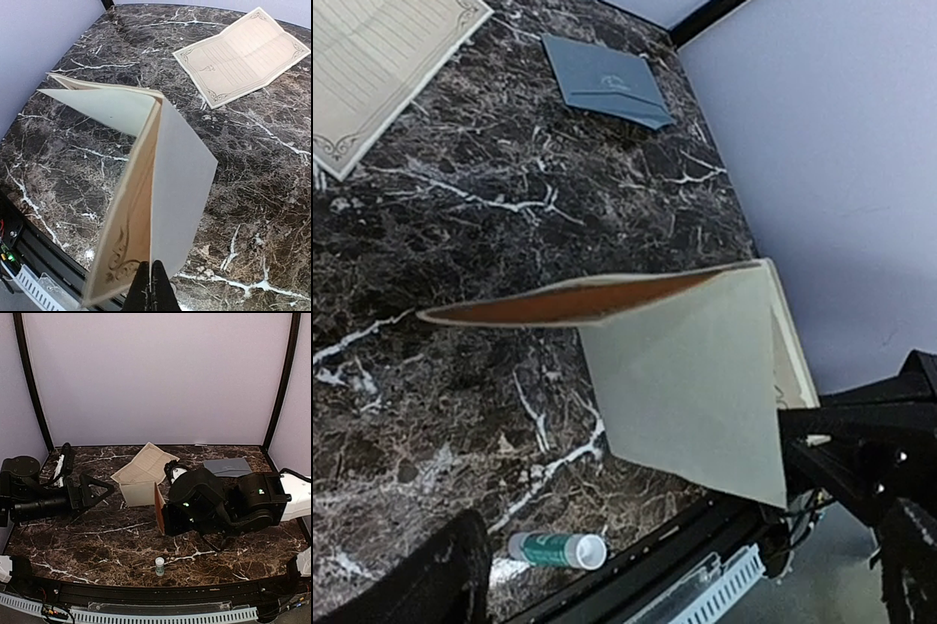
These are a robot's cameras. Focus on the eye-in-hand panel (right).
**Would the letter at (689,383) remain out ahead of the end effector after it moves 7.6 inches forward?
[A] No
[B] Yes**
[A] No

